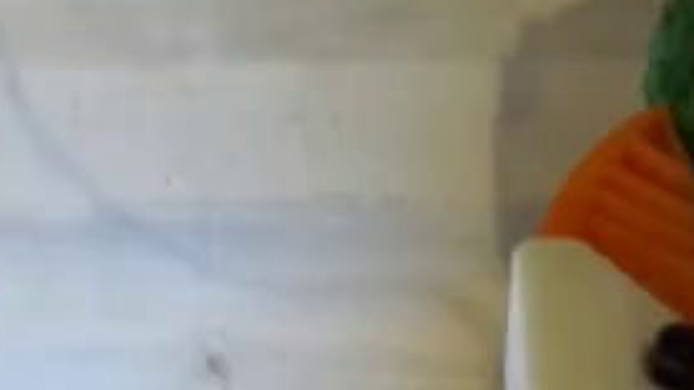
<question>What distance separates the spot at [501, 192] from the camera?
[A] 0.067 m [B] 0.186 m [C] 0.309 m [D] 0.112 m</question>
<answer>C</answer>
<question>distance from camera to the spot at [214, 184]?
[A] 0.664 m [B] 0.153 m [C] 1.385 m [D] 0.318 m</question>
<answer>D</answer>
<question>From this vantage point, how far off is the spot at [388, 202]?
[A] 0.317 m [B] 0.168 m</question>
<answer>A</answer>
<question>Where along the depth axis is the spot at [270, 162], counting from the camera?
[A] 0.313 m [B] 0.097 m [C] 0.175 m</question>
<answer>A</answer>
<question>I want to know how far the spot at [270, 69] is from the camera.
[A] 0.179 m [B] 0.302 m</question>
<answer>B</answer>
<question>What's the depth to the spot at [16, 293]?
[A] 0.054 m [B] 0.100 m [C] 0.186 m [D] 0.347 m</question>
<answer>D</answer>
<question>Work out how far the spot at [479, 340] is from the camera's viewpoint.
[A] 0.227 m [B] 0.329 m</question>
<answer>B</answer>
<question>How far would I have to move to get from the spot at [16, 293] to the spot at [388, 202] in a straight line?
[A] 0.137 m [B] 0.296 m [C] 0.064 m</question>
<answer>A</answer>
